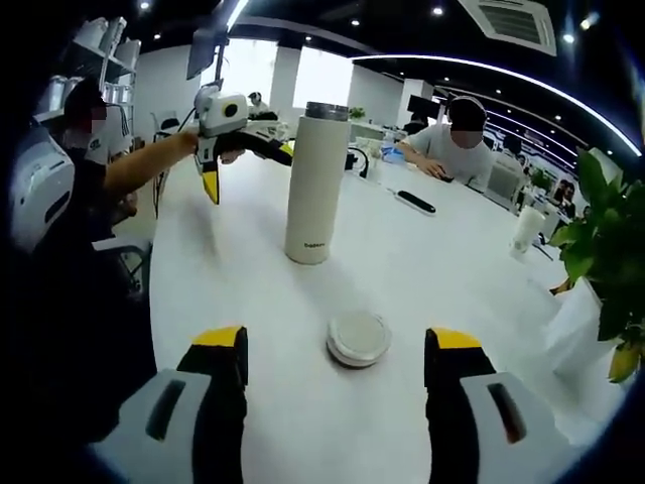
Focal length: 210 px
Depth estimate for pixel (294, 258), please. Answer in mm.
The camera is 297 mm from pixel (294, 258).

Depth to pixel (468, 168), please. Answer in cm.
92.3 cm, roughly.

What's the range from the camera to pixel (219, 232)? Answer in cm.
32.5 cm or so.

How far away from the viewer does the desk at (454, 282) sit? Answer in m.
Its depth is about 0.304 m.

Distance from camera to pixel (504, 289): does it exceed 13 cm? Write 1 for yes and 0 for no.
1

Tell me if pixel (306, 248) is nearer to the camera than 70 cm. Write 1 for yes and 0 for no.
1

